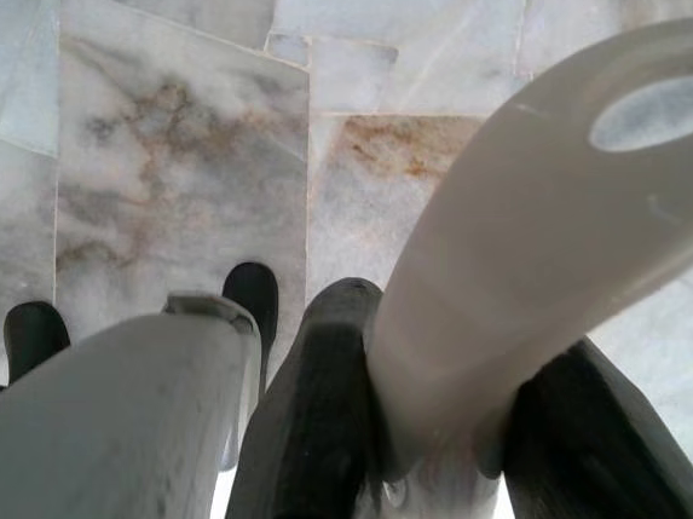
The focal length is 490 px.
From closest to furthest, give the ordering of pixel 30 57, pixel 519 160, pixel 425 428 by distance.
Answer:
pixel 425 428, pixel 519 160, pixel 30 57

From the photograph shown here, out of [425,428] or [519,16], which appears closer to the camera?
[425,428]

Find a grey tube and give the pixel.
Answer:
[109, 440]

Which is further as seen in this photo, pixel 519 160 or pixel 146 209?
pixel 146 209

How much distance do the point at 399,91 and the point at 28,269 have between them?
1.776 ft

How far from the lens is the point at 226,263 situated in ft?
2.161

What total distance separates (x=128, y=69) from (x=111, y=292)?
0.953 feet

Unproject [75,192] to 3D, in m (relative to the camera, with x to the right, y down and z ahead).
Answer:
(-0.351, -0.086, 0.634)

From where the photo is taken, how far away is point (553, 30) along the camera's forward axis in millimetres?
657

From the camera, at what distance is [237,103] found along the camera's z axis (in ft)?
2.077

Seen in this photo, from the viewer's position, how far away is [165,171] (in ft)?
2.085

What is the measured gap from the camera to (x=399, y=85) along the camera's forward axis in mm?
643

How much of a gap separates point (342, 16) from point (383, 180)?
0.720ft

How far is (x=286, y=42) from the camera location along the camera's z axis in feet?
2.067

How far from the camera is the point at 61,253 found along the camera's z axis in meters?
0.645

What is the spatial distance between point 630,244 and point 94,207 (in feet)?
2.204

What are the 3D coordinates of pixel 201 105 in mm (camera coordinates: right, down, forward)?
(-188, -199, 632)

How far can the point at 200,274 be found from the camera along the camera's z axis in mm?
658
